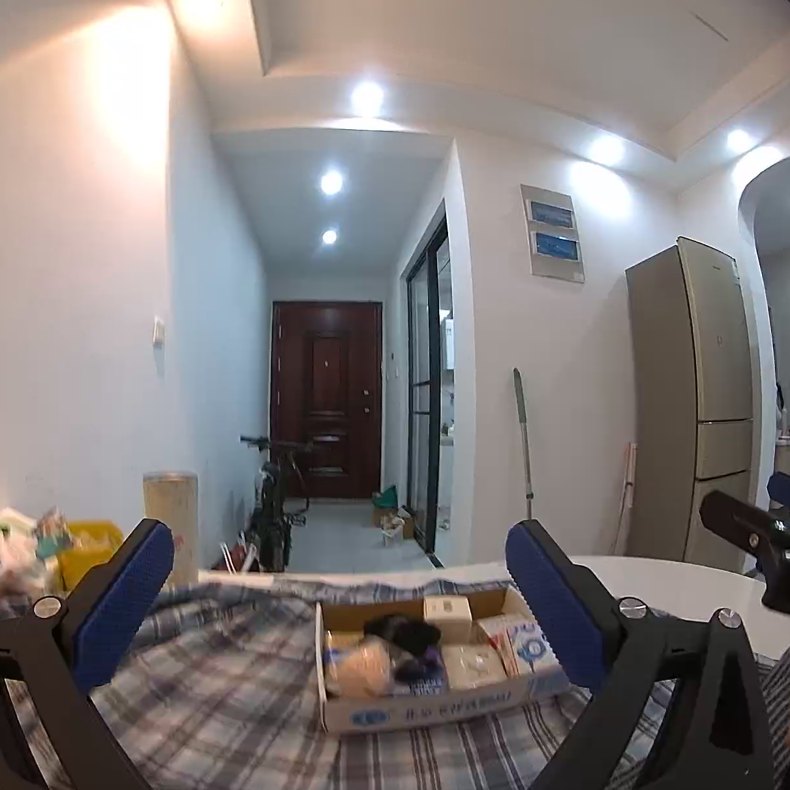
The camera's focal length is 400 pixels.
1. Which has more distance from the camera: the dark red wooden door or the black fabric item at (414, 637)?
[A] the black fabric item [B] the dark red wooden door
B
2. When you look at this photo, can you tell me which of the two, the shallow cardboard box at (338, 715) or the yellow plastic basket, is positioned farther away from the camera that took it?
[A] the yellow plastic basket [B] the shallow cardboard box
A
